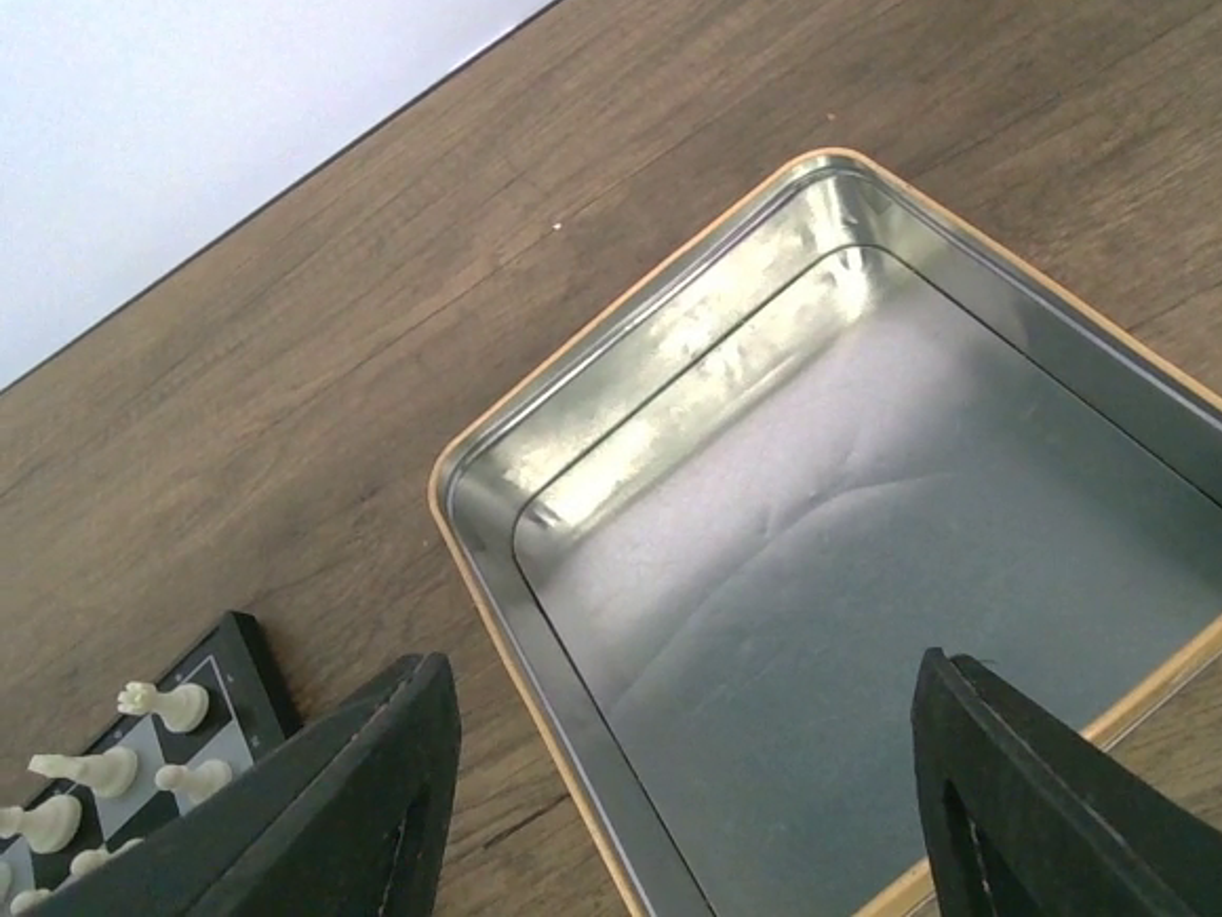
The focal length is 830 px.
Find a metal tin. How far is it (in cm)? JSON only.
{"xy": [845, 447], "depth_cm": 28.2}
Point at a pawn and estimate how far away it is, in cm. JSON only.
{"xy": [184, 705], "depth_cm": 31.0}
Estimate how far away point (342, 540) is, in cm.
35.0
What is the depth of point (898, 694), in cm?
23.9
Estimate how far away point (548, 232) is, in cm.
39.2
